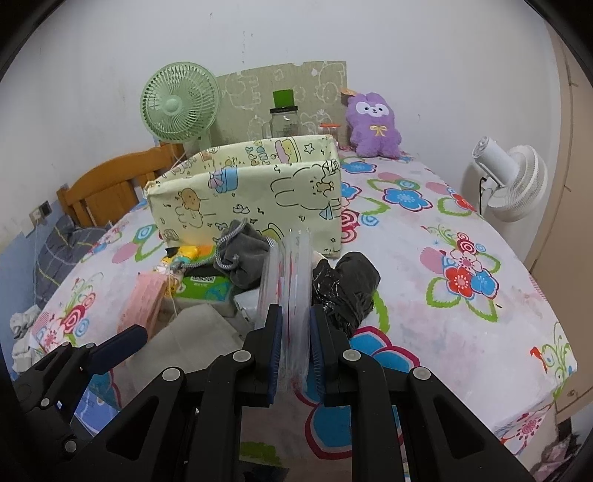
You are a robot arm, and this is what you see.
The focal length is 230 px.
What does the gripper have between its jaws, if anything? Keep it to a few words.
Something long made of clear plastic

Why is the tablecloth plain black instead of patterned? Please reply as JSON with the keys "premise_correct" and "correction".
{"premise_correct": false, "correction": "The tablecloth isn't plain black; it is white with colourful flowers."}

Who is nearer to the camera, the purple plush at (374, 126) or the spot at (297, 272)?
The spot at (297, 272).

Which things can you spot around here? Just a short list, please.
Two fans, plush toy, fabric bin, jar, black plastic bag, wooden chair, floral tablecloth

